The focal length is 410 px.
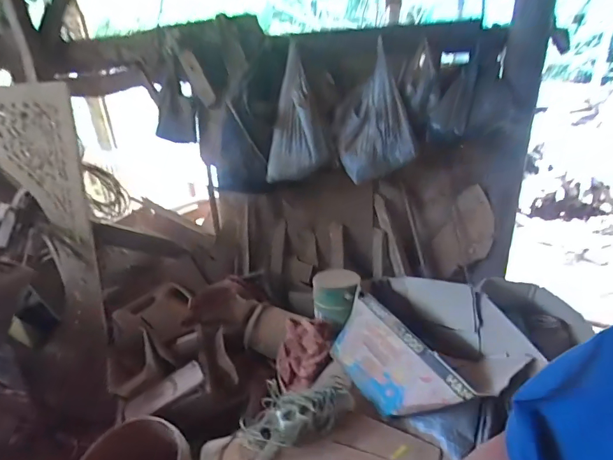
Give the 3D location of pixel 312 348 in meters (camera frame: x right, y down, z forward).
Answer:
(0.022, 0.422, 1.472)

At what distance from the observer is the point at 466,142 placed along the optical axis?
4.597 ft

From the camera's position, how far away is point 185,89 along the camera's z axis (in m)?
1.520

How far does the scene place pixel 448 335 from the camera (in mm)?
1334

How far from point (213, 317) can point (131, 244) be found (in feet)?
2.028

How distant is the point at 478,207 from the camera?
1659 millimetres

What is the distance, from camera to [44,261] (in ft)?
5.804

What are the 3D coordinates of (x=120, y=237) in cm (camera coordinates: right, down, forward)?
(-85.1, 3.6, 188.4)

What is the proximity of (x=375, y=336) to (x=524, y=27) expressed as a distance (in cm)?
107.5

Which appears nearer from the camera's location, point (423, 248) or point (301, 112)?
point (301, 112)

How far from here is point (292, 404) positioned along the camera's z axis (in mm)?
1127

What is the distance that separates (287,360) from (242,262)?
601 millimetres

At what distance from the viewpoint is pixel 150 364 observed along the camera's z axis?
1414 mm

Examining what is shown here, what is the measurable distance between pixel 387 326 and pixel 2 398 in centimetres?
93.9

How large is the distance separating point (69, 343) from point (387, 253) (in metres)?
1.303

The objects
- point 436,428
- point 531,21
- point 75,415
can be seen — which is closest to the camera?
point 436,428

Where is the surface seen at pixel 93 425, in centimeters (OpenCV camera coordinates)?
(-84.1, 77.3, 162.8)

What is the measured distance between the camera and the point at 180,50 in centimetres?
148.1

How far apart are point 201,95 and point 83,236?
0.667m

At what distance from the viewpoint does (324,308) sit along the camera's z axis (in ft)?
4.949

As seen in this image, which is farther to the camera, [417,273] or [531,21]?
[417,273]

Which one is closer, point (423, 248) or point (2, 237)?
point (2, 237)

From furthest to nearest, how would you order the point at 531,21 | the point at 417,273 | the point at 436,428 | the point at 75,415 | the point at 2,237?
1. the point at 417,273
2. the point at 75,415
3. the point at 2,237
4. the point at 531,21
5. the point at 436,428
